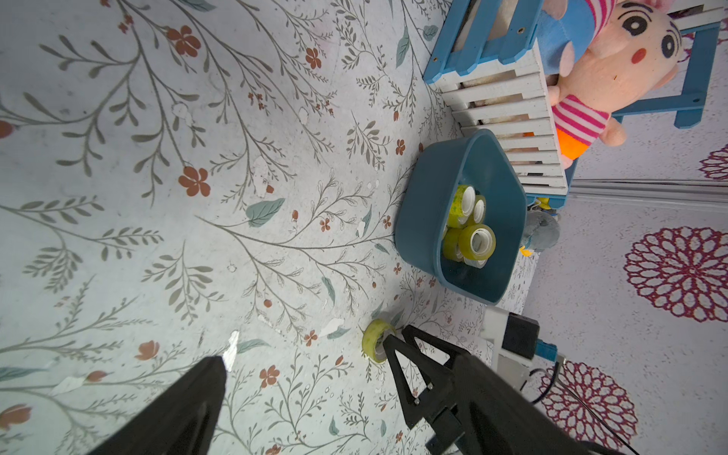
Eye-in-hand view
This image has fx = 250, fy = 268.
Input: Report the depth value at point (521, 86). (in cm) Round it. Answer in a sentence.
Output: The estimated depth of point (521, 86) from the camera is 27 cm.
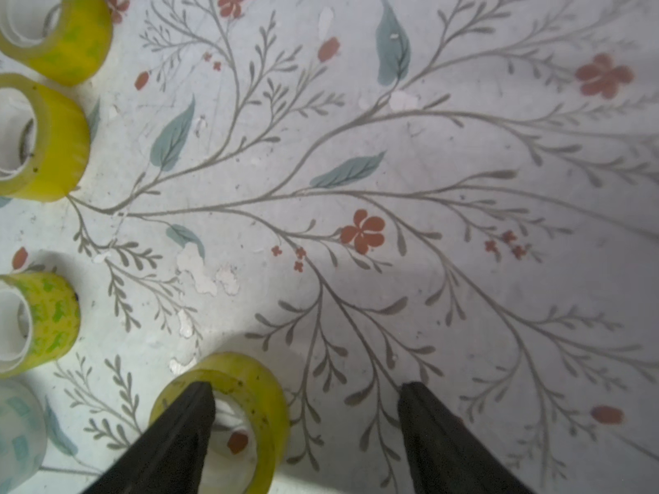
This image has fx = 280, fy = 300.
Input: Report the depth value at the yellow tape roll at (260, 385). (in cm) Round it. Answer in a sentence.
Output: The estimated depth of the yellow tape roll at (260, 385) from the camera is 10 cm.
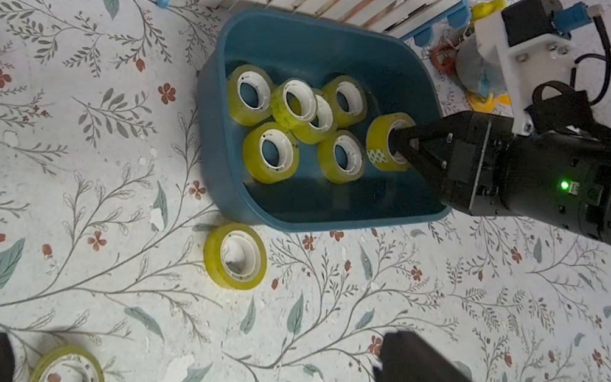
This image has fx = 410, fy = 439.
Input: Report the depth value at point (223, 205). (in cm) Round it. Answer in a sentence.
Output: The estimated depth of point (223, 205) from the camera is 32 cm.
